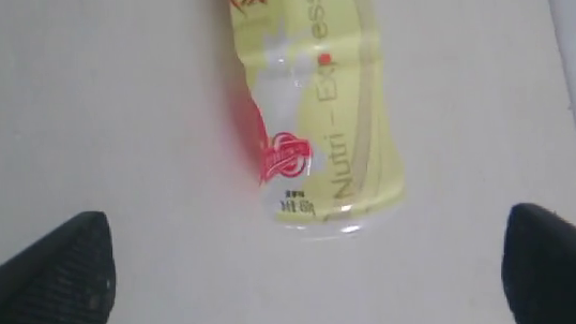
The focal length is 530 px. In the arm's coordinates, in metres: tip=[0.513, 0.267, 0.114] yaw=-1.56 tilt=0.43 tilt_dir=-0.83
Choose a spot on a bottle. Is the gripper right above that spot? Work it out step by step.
Bottle: pixel (304, 56)
Spot straight below the gripper: (205, 145)
Offset right in the picture ≈ 0.029 m
Offset up in the picture ≈ 0.044 m
Picture right, in the arm's axes = (cos(yaw), sin(yaw)) = (cos(-1.56), sin(-1.56)) = (0.011, -1.000)
Picture up, in the arm's axes = (-sin(yaw), cos(yaw)) = (1.000, 0.011)
Move = offset right × picture right + offset up × picture up = 0.029 × (0.011, -1.000) + 0.044 × (1.000, 0.011) = (0.044, -0.029) m
Goal = tip + move = (0.513, 0.267) + (0.044, -0.029) = (0.557, 0.238) m
Length of the move = √(0.044² + (-0.029)²) = 0.053 m
Lined up (within 0.02 m)? 0.053 ≥ 0.02, so no
